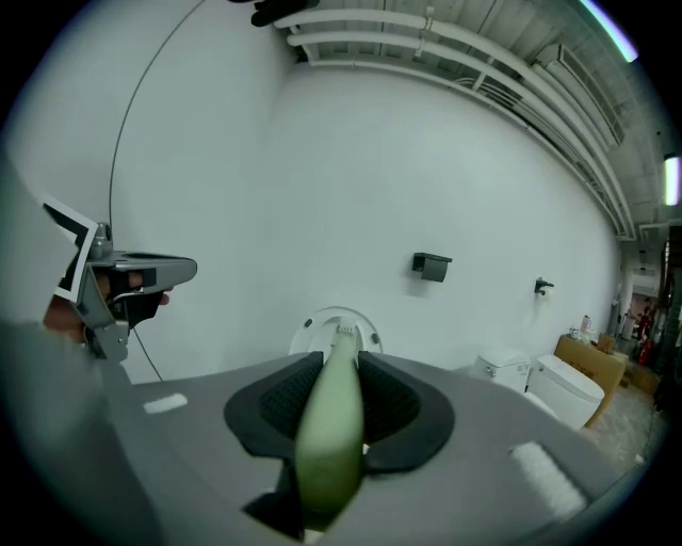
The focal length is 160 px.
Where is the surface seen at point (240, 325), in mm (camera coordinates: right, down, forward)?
(-665, 351, 928)

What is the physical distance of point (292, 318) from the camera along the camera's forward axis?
35.26 inches

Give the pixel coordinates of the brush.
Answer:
[328, 427]

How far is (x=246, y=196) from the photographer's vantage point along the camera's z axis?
0.867 meters

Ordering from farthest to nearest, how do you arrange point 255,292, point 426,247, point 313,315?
point 255,292 > point 426,247 > point 313,315

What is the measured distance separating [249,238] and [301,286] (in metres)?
0.439

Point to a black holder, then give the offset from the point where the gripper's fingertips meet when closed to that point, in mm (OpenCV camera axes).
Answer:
[432,265], offset (451, -90, 617)

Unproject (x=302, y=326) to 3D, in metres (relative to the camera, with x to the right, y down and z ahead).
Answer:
(-0.151, 0.209, 0.591)

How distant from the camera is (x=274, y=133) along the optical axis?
839 mm

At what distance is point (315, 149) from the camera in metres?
0.829

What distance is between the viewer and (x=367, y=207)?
830 mm

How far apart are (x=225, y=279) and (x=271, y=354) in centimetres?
54.4

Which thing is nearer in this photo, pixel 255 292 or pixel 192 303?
pixel 192 303

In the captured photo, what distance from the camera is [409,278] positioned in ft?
2.740

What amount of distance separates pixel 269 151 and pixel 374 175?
27.64 inches

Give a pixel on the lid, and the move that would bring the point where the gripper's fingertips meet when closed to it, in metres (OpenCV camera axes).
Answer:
(307, 328), offset (-0.122, 0.163, 0.481)

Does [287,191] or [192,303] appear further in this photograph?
[287,191]

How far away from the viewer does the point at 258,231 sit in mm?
887

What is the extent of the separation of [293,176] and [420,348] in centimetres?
127.3

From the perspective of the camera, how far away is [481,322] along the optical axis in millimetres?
815
